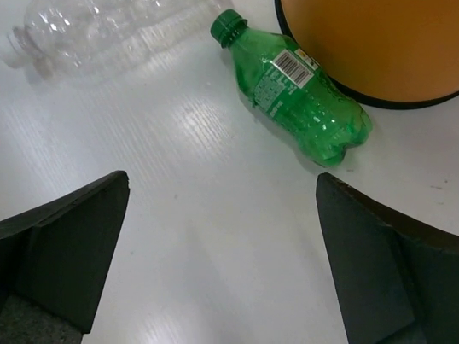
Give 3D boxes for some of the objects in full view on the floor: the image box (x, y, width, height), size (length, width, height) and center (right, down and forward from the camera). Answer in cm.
1. green plastic bottle: [211, 9, 161, 158], [15.5, 5.5, 5.8], [4.3, -7.2, 28.2] cm

